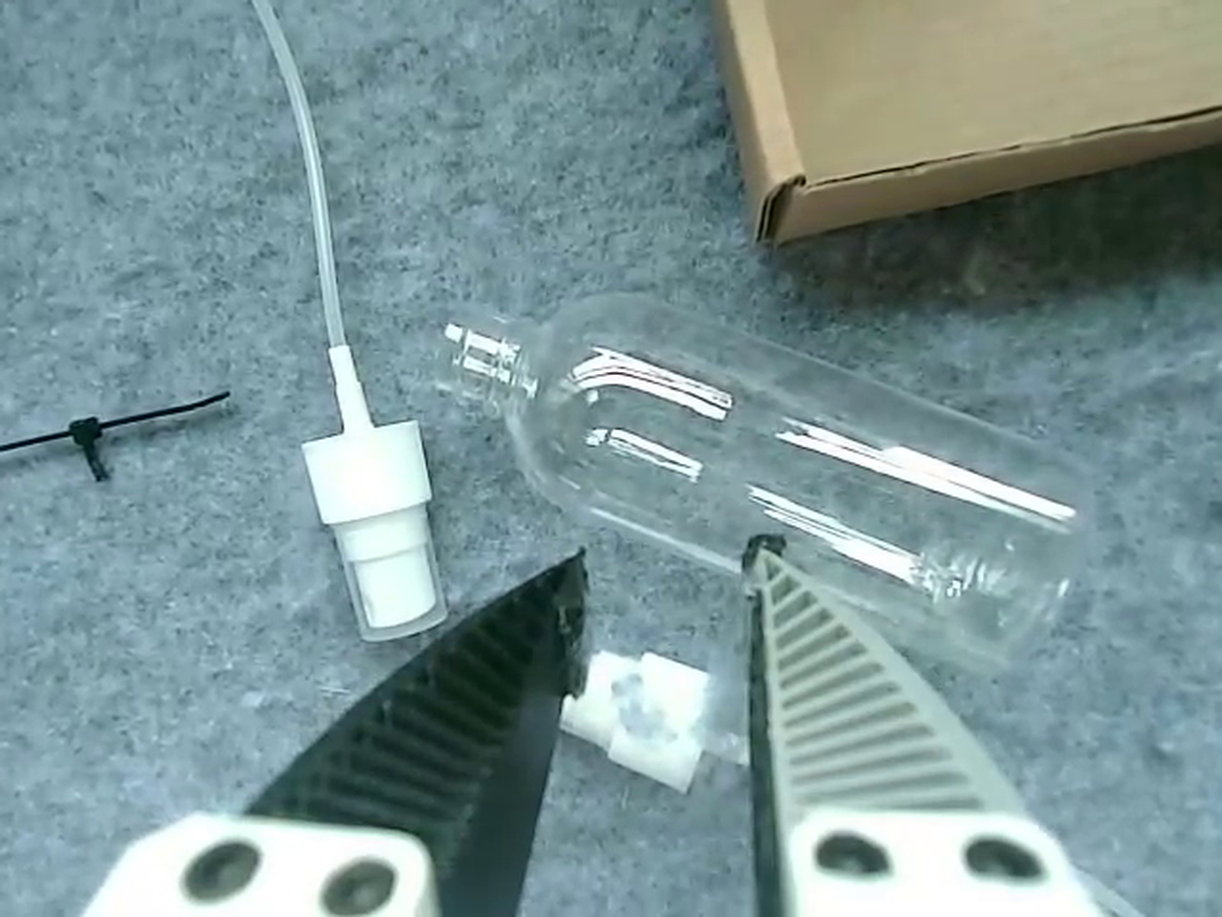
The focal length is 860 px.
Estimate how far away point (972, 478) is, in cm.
16.8
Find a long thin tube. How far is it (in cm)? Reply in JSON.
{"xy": [319, 205], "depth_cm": 18.0}
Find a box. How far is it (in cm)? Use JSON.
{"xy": [875, 109], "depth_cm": 16.4}
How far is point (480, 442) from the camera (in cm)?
18.0
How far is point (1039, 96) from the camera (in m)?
0.161
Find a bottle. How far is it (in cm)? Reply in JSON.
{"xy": [684, 430], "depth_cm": 17.4}
